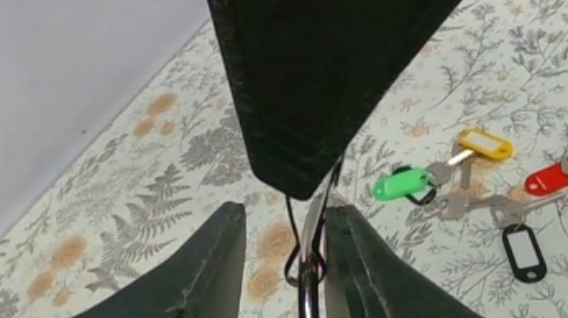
Along the tool axis, the black tag sits beyond the tool tip by 14.9 cm.
The approach-axis offset between the TCP and the yellow-tagged key at [476, 140] is 25.5 cm.
The gap between the jaw tips and the red key at [545, 181] is about 37.6 cm.
The left-right offset of the yellow-tagged key at [476, 140] with respect to the end effector is 15.3 cm right.
Relative to my fingers, the black tag is on my right.
